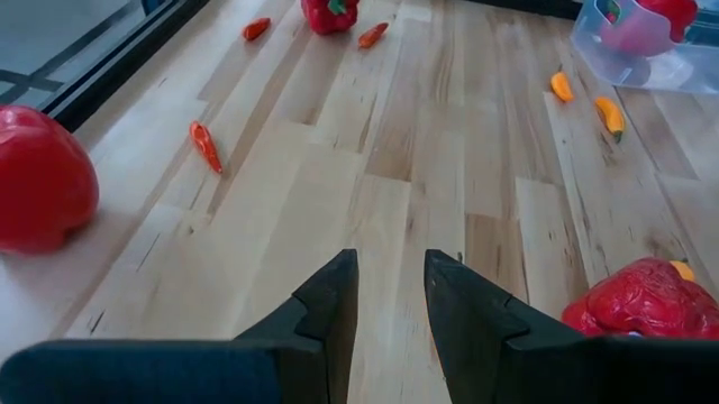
I'd like the distance from the camera to the spot at (598, 121). In inches, please. Number only.
=> 14.6
I'd like the distance from the camera to the spot at (588, 382). In inches, please. Number only.
=> 1.6
Determine whether the spot at (613, 248) is located at a distance greater than 17in from the camera.
=> no
i need the depth for the spot at (412, 321)
In inches, please. Number only.
=> 8.8
What is the depth value of the spot at (404, 231)? In inches, please. Number only.
=> 10.4
How much distance lies between the spot at (613, 248) and the spot at (404, 231), point to point? In inches, please. Number only.
=> 6.3
